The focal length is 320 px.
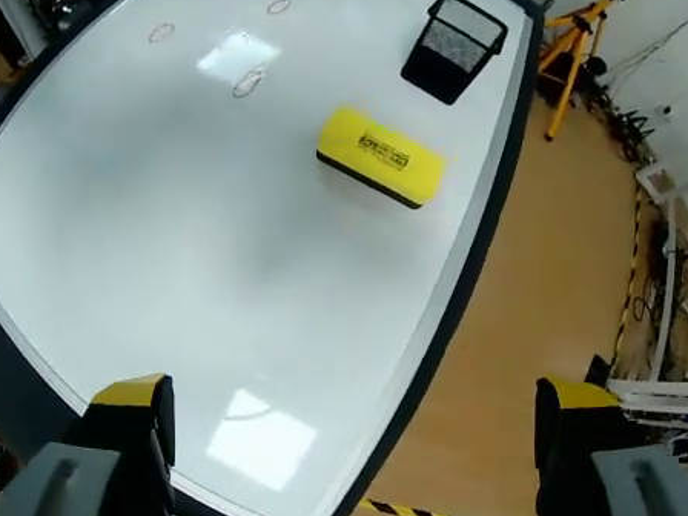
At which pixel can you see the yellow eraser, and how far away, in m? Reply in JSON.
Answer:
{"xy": [383, 154], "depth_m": 0.265}

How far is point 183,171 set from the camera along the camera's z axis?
25.8cm

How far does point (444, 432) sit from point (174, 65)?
1265 mm

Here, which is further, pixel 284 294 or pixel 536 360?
pixel 536 360

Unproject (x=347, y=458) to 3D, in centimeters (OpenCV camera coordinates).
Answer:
(0.2, 17.0, 23.7)

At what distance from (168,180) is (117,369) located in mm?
172

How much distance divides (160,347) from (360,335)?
0.17 meters

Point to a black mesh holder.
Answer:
(455, 43)

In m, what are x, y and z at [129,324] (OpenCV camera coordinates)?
(-0.180, 0.058, 0.225)

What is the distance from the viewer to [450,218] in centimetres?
29.6

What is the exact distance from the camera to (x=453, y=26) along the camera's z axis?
0.23 meters

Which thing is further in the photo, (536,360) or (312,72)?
(536,360)

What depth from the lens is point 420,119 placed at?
0.31 metres

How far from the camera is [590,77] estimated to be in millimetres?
1317

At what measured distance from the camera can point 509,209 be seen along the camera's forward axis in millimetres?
1255

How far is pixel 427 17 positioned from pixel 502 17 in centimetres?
18.8

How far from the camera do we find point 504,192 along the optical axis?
325mm

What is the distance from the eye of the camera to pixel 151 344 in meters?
0.23

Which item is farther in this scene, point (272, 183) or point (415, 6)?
point (415, 6)
